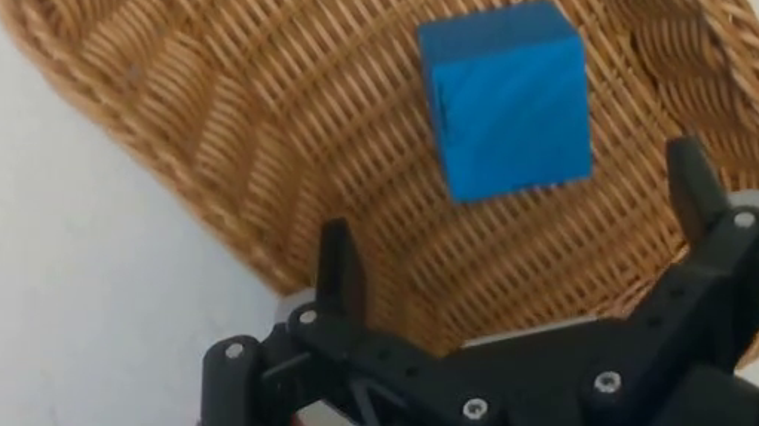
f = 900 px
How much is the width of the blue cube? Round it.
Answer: My estimate is 2in.
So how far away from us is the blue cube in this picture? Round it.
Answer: Roughly 12in.
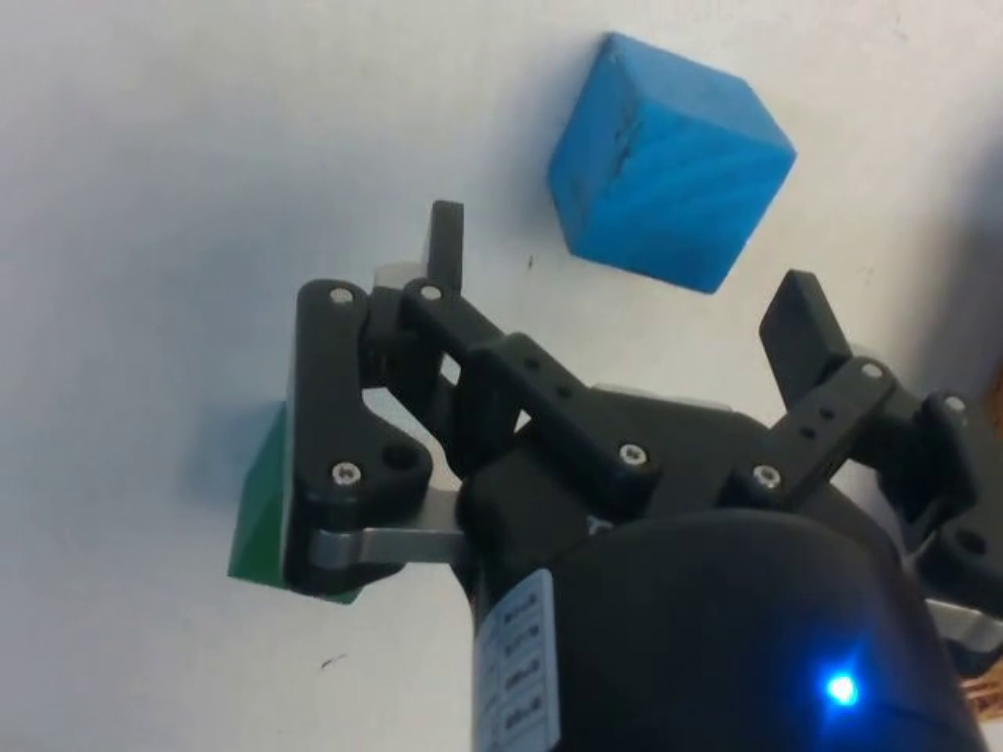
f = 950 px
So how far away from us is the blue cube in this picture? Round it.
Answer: Roughly 10in.
